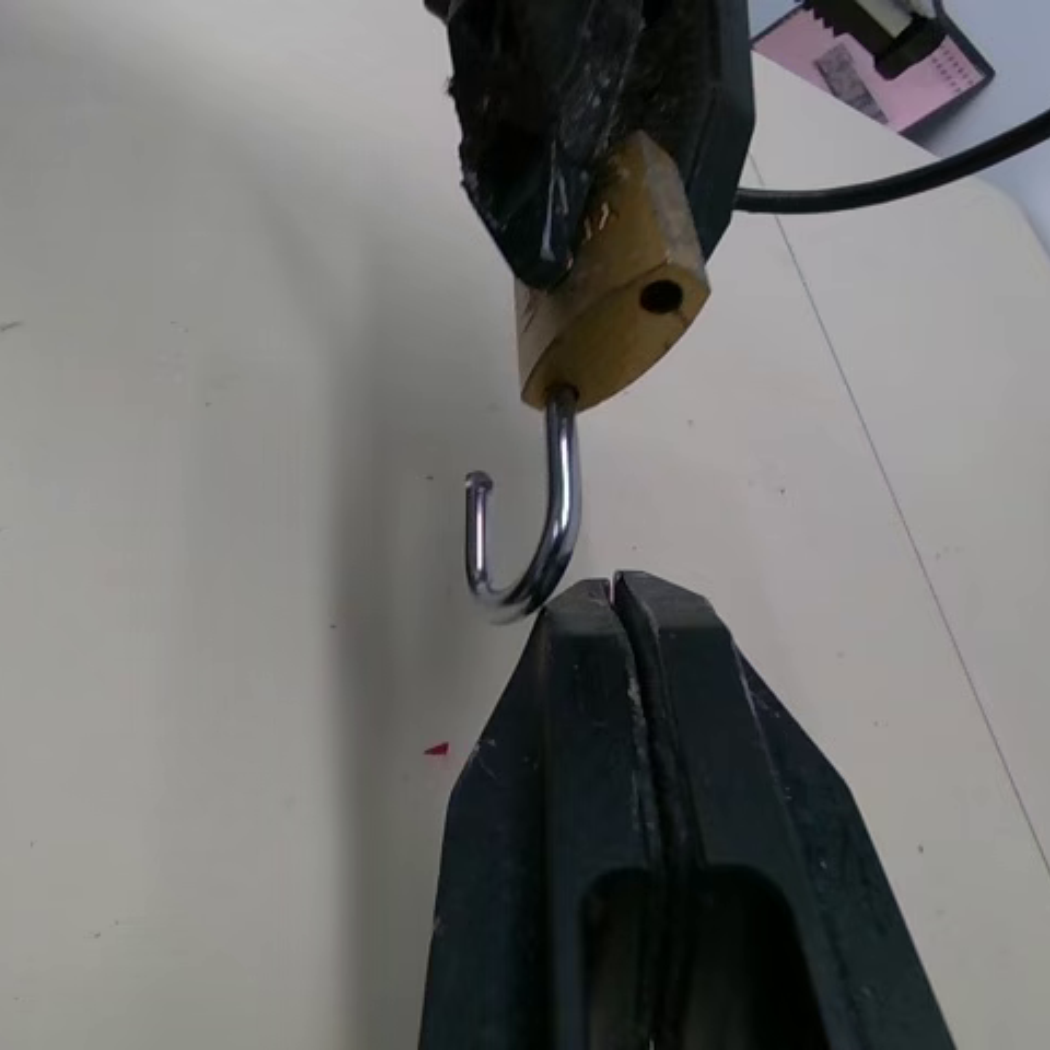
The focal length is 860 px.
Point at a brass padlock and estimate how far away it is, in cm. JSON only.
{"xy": [611, 296], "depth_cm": 8.9}
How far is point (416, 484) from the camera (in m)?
0.248
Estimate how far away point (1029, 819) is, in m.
0.311
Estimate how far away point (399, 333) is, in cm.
27.9
